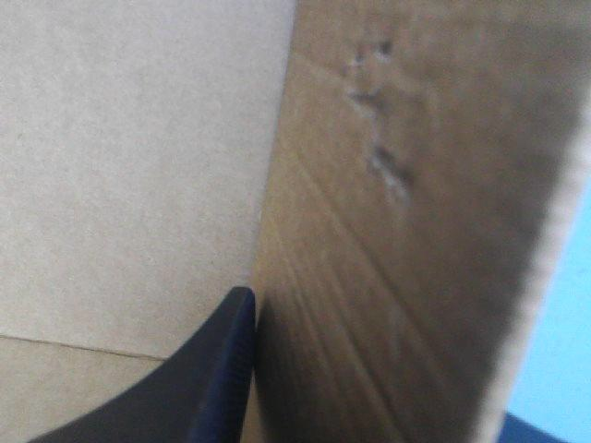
**Question:** Which of these two is further from the camera: point <217, 288>, point <59, 41>? Reply in plain English.
**Answer:** When point <217, 288> and point <59, 41> are compared by camera distance, the farther is point <217, 288>.

**Question:** Depth to point <171, 64>, please. (Unit: inches) Reply in plain English.
**Answer:** Seen from the camera, point <171, 64> lies at a depth of 5.1 inches.

**Question:** What distance separates point <203, 116> from point <177, 122>? (Unit: inches) Reply in plain English.
**Answer:** Measured point to point, point <203, 116> and point <177, 122> are 0.3 inches apart.

**Question:** How far is point <177, 122> from me, looking through this camera? (Unit: inches) Reply in plain English.
**Answer:** The image puts point <177, 122> at a depth of 5.3 inches.

**Question:** Distance of point <197, 161> from the lens? (Unit: inches) Reply in plain English.
**Answer:** The distance from the camera to point <197, 161> comes out to 5.4 inches.

